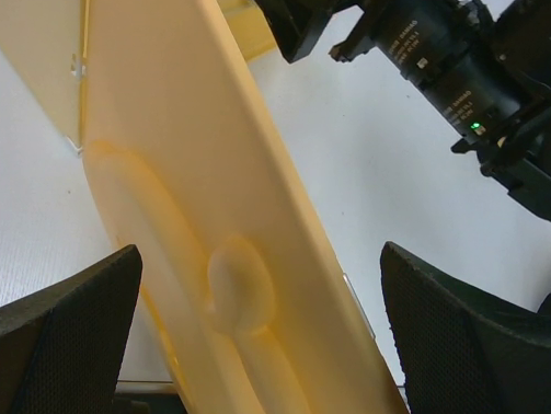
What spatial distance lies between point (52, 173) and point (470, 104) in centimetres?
38.1

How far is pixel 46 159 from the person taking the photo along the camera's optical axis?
0.423m

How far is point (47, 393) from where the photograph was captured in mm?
88

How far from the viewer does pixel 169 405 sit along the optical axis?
1.363ft

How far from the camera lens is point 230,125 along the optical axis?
134 mm

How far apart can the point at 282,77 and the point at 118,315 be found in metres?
0.481

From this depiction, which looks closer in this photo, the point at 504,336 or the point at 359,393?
the point at 504,336

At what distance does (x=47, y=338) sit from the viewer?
8.8cm

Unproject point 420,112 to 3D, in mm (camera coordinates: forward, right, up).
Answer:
(652, 219, 144)

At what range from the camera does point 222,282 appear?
0.169 m

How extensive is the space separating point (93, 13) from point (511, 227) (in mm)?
681

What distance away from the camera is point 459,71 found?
0.261 m

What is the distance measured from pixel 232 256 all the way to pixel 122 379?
1.080 ft

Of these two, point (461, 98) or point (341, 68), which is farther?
point (341, 68)

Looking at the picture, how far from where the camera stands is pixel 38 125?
426mm

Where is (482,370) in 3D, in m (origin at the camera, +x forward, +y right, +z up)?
(0.076, 0.036, -0.029)

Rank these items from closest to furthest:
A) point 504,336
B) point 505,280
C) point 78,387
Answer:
point 504,336 < point 78,387 < point 505,280

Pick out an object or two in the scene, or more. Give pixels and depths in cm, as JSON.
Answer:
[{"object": "swung-out cabinet door", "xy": [224, 292], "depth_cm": 17.1}]
